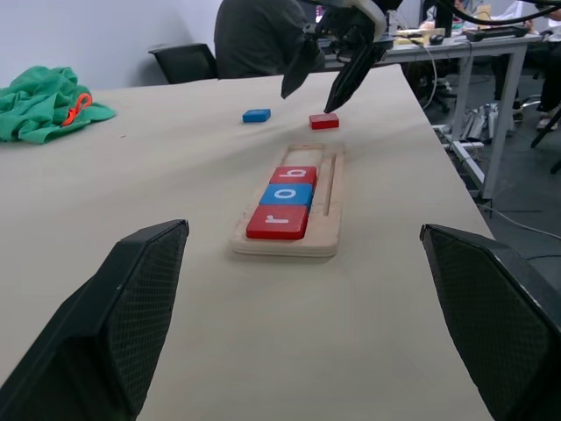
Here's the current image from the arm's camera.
[INFO] farther target (the surface at (361, 279), the surface at (440, 298)): surface at (361, 279)
[INFO] farther from lens, the surface at (67, 124) or the surface at (394, 147): surface at (67, 124)
[INFO] measured depth of the surface at (38, 95) (cm): 48.9
[INFO] the surface at (440, 298) → the surface at (361, 279) length (cm): 7.7
[INFO] larger camera distance the surface at (378, 241) or the surface at (373, 203): surface at (373, 203)
[INFO] the surface at (394, 147) / the surface at (373, 203) distance (cm): 10.4
